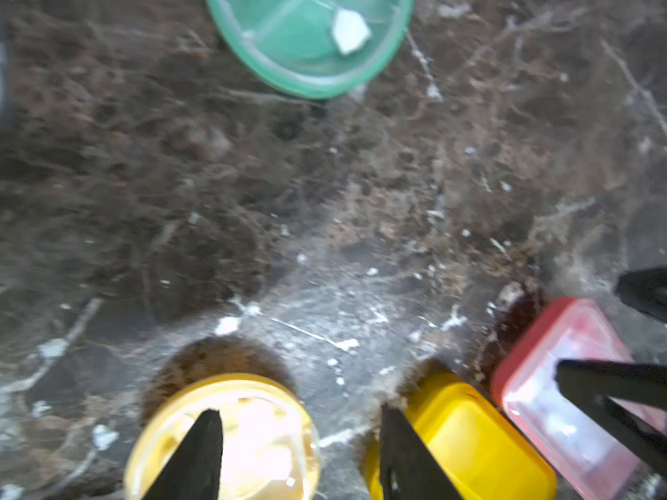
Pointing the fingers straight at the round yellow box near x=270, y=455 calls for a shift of 1.2 cm left and 5.3 cm down.
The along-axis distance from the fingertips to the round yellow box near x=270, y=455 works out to 2.7 cm.
